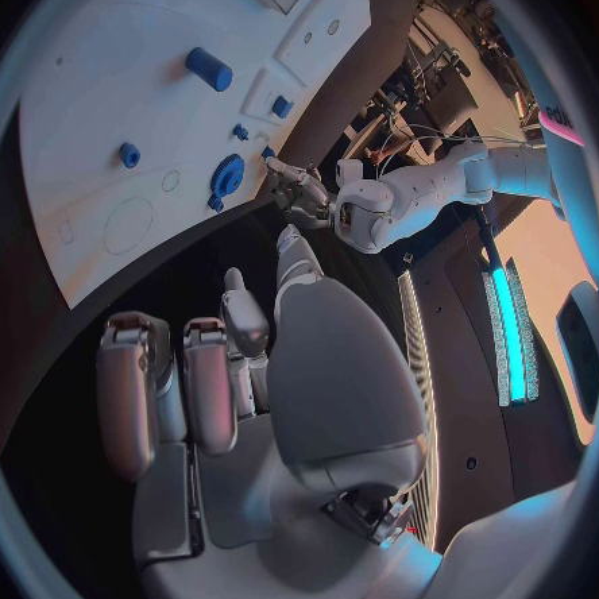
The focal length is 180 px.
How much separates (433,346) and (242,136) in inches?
79.50

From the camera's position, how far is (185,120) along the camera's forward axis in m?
0.12

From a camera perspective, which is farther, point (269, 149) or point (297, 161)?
point (297, 161)

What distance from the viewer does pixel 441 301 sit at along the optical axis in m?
1.75

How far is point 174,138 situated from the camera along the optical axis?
12.1cm

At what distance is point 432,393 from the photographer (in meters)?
1.24

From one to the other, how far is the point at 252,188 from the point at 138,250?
26.1cm

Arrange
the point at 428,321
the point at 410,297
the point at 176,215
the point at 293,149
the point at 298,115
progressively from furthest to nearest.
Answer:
the point at 410,297 > the point at 428,321 > the point at 293,149 > the point at 298,115 > the point at 176,215

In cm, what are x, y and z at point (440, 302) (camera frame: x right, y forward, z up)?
(163.9, 176.2, -1.9)

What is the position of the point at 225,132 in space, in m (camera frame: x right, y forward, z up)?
(-0.088, 0.179, 0.168)

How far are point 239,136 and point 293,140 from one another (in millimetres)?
210

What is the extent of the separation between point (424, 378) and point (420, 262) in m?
1.69

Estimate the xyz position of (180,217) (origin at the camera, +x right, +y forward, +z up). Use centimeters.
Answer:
(-17.0, 21.6, 9.6)

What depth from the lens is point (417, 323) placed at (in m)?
1.88

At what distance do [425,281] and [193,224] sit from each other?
2716 mm

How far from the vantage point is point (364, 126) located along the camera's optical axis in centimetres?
127.3

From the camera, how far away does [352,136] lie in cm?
134.7

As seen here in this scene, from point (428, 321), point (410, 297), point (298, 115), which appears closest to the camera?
point (298, 115)

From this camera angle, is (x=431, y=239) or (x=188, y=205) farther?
(x=431, y=239)

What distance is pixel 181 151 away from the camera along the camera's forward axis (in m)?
0.14

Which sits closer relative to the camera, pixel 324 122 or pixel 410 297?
pixel 324 122

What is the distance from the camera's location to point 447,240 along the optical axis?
2.24 m

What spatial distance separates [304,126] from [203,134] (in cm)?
27.0
